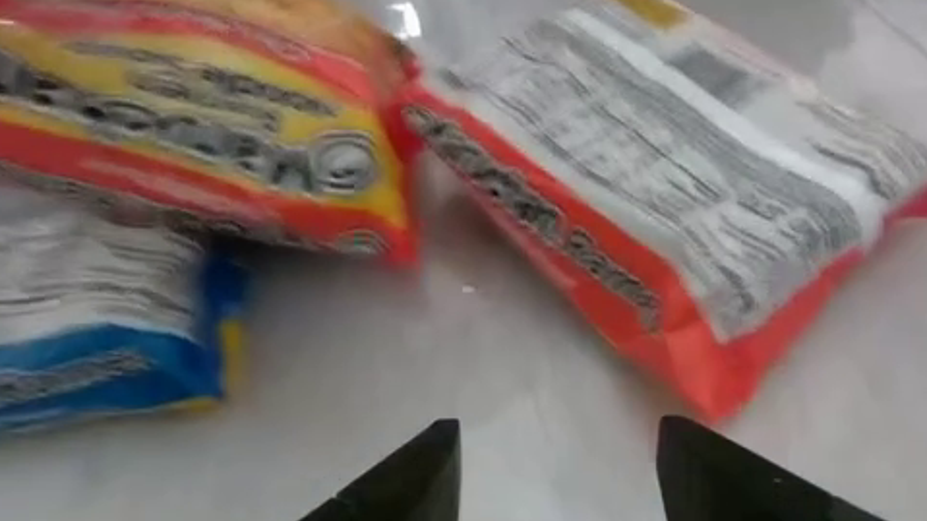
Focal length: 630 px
In the camera image, which side of the red-and-yellow noodle packet at pixel (180, 99) is the hand on: right or left?
Right.

Say left or right: where is the orange-red crinkly packet at pixel (693, 188) relative to the gripper in the picture?
Right.

Down or up: in the picture, where is the orange-red crinkly packet at pixel (693, 188) compared with the red-and-yellow noodle packet at pixel (180, 99)?
Down.

